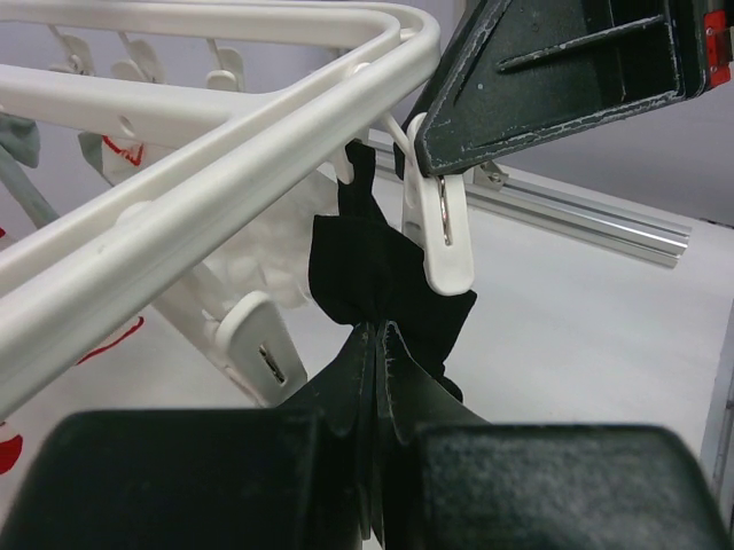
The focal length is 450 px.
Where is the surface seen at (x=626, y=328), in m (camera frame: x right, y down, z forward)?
(0.293, 0.061, 0.513)

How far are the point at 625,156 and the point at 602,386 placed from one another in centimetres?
39.8

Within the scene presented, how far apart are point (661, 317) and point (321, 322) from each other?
1.320ft

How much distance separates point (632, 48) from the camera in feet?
0.44

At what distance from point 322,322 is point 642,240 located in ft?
1.38

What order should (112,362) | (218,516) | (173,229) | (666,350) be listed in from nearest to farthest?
(218,516), (173,229), (666,350), (112,362)

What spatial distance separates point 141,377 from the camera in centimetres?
53.4

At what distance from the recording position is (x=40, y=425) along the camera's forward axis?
50.6cm

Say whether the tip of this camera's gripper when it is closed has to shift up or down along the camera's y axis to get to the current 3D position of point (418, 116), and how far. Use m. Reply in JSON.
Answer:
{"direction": "up", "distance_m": 0.069}

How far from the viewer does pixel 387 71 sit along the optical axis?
126 mm

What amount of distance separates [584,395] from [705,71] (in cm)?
40.7

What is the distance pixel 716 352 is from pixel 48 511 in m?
0.61

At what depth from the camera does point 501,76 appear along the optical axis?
134 mm

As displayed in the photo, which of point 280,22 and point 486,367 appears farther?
point 486,367

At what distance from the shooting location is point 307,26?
18.1cm

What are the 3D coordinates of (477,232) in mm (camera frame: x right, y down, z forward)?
(148, -62, 634)

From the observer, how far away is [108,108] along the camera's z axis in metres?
0.13

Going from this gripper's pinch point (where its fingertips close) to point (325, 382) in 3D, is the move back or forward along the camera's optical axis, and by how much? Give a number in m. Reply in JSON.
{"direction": "back", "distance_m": 0.057}

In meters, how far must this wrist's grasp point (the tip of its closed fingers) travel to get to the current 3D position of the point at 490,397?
0.37

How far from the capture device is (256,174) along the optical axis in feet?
0.32

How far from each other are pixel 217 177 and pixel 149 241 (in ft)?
0.06

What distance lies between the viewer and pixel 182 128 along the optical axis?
123mm

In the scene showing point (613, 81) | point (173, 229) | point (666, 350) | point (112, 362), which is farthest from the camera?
point (112, 362)

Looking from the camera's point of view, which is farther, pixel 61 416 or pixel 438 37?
pixel 61 416

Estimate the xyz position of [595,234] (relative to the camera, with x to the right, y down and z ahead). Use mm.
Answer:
(298, -55, 595)

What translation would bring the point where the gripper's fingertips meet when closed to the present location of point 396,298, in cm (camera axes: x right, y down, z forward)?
(0.7, -1.2, -0.5)

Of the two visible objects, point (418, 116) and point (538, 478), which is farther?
point (418, 116)
